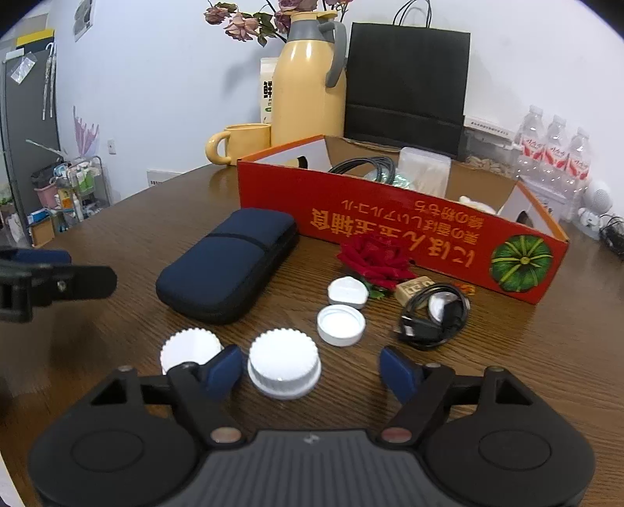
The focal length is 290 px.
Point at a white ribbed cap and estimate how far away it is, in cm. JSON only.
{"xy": [284, 361], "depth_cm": 14.6}
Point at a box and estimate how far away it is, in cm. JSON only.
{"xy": [512, 254], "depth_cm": 20.2}
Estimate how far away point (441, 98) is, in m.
0.429
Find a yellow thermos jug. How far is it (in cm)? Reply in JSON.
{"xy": [308, 78], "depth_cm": 40.1}
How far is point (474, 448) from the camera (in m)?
0.047
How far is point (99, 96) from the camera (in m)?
1.019
